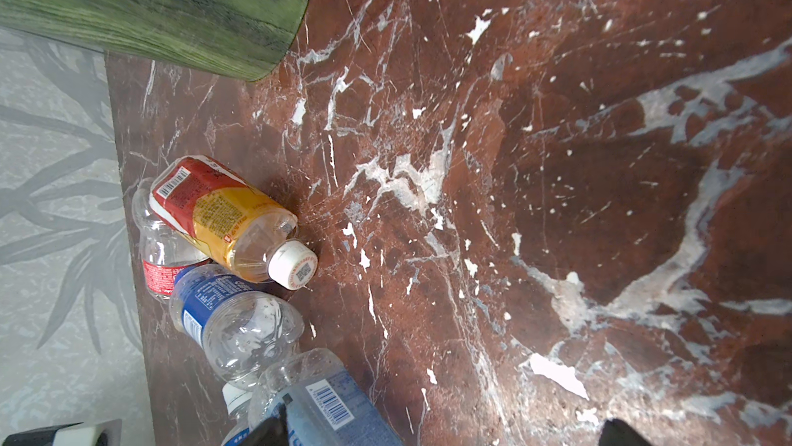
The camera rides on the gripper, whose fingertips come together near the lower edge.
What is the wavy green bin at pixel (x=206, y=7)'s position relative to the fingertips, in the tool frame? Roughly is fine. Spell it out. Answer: Left: six inches, up: five inches, forward: seven inches.
